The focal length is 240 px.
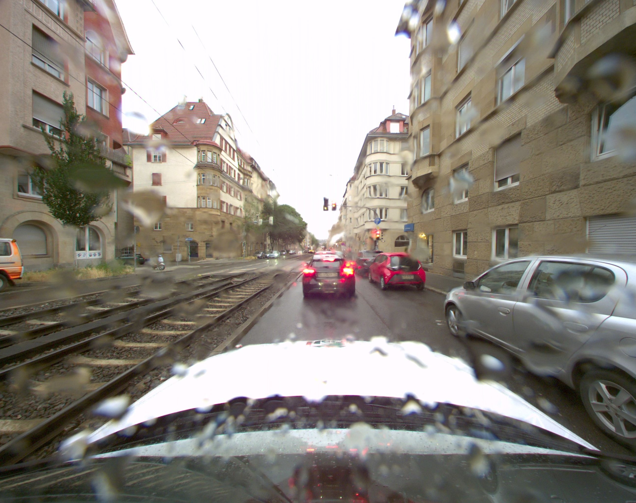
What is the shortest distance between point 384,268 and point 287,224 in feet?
168

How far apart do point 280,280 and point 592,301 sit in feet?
38.3

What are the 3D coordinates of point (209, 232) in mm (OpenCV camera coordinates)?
(-16363, -2494, 34523)

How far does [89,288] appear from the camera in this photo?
9593mm

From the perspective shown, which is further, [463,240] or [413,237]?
[413,237]

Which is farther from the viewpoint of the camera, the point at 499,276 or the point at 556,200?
the point at 556,200

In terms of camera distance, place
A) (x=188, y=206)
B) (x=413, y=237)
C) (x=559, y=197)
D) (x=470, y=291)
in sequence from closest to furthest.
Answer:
(x=470, y=291) → (x=559, y=197) → (x=413, y=237) → (x=188, y=206)

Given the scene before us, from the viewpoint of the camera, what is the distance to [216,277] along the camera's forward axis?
47.0 ft

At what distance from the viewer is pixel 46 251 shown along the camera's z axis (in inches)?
561

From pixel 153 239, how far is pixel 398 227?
3541cm

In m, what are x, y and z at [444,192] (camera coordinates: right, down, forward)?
(6.87, -3.20, 13.39)

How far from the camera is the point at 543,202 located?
7345 millimetres

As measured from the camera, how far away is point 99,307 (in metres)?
6.88

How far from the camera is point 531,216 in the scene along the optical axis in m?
7.79

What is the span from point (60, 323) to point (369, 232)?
32742 millimetres

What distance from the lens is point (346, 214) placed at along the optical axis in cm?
5972

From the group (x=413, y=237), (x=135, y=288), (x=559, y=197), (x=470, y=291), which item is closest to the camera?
(x=470, y=291)

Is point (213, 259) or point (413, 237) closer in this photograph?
point (413, 237)

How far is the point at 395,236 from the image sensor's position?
1348 inches

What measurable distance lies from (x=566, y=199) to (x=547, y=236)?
1.15 meters

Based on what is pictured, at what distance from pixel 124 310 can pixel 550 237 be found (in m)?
12.3

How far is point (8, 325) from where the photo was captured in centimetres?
515

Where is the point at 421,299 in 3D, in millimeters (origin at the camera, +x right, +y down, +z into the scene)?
(3677, 1804, 8834)
